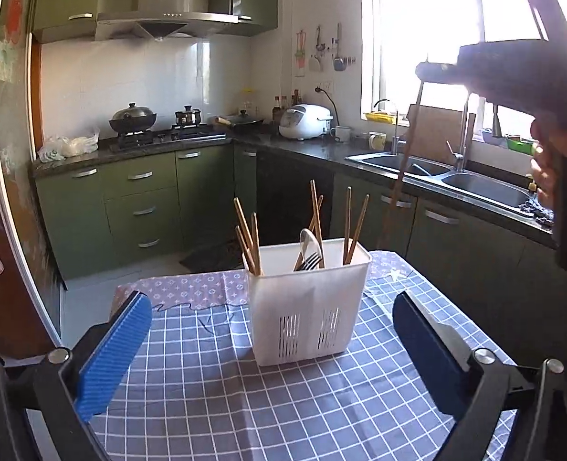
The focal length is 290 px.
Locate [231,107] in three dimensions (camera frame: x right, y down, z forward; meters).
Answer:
(-0.433, -1.031, 2.298)

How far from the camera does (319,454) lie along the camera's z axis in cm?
25.2

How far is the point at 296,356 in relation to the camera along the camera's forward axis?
374 millimetres

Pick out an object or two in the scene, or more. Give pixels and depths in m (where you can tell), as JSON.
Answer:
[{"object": "table", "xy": [254, 425], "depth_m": 0.287}, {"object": "wooden chopstick", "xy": [400, 172]}, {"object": "fork", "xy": [309, 259], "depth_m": 0.356}, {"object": "rice cooker", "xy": [303, 120], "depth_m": 1.642}, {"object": "white plastic utensil holder", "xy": [306, 301], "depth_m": 0.329}, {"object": "double sink", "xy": [440, 172]}]

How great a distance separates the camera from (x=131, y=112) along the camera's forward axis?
5.002 ft

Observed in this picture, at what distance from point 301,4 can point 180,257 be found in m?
2.049

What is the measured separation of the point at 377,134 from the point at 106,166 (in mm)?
1509

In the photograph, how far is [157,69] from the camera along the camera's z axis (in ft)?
5.945

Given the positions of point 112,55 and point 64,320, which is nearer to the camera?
point 64,320

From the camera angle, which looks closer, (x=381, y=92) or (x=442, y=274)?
(x=442, y=274)

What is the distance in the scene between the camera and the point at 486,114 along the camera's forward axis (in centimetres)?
112.1

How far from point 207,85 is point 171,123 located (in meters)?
0.437

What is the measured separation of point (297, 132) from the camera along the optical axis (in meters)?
1.672

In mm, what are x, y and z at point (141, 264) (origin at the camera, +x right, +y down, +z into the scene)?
(-929, 237, 1773)

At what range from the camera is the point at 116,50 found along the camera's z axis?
5.114 ft

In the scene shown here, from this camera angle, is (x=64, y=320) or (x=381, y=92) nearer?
(x=64, y=320)

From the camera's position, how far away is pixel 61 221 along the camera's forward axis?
1340 mm

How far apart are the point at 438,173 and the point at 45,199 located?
200.0 cm
